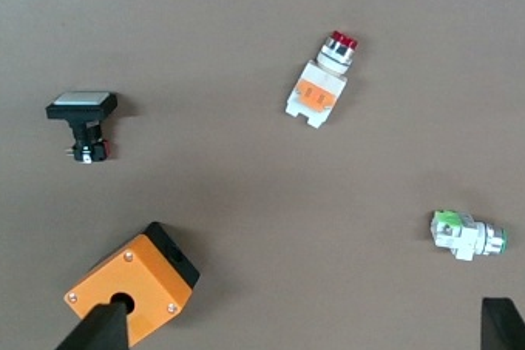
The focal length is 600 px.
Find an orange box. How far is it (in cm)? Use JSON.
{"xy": [130, 286], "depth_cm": 50.4}
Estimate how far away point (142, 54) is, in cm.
53.1
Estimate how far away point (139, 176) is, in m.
0.553
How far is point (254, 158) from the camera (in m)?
0.547
